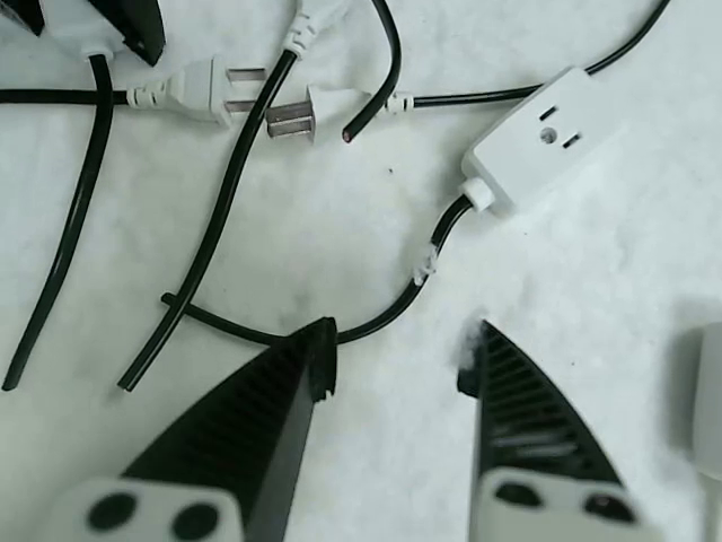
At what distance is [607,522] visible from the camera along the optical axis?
7.2 cm

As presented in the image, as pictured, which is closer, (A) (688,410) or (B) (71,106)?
(A) (688,410)

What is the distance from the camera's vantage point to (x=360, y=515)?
0.540 ft

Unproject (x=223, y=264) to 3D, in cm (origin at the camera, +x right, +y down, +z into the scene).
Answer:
(-5.3, -0.2, 18.2)

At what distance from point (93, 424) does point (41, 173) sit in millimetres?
95

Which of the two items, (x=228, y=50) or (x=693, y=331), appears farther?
(x=228, y=50)

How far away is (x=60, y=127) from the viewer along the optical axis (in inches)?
7.68

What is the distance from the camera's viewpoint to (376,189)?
18.8cm

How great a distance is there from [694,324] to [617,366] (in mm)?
32

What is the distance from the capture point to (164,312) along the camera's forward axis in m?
0.18

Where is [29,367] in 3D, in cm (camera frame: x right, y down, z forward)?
(-11.7, 3.3, 17.5)

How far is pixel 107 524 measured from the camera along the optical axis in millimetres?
69

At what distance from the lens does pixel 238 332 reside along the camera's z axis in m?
0.17

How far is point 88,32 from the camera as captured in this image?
0.591 feet

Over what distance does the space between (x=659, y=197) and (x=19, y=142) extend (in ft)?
0.79

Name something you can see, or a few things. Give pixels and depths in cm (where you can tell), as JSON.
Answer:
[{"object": "grainy white table", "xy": [372, 226], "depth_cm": 18.5}, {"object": "thin black cable", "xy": [395, 311]}, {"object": "white plug", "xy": [197, 89], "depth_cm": 18.4}]

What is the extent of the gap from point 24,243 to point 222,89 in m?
0.09
